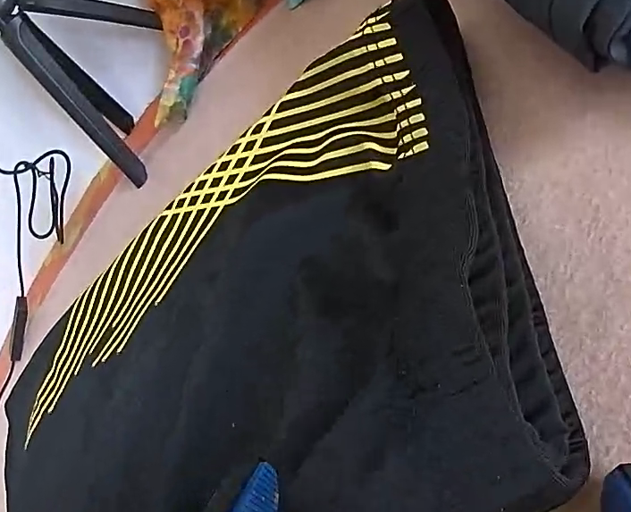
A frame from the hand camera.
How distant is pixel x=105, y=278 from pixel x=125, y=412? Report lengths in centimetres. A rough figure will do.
around 9 cm

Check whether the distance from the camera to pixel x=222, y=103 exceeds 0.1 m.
yep

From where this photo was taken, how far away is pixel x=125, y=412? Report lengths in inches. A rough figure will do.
around 10 in

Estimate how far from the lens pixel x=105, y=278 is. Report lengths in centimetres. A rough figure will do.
around 31 cm

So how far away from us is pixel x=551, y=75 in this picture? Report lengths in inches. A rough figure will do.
around 6 in

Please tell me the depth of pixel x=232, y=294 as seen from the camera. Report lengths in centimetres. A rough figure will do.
around 21 cm

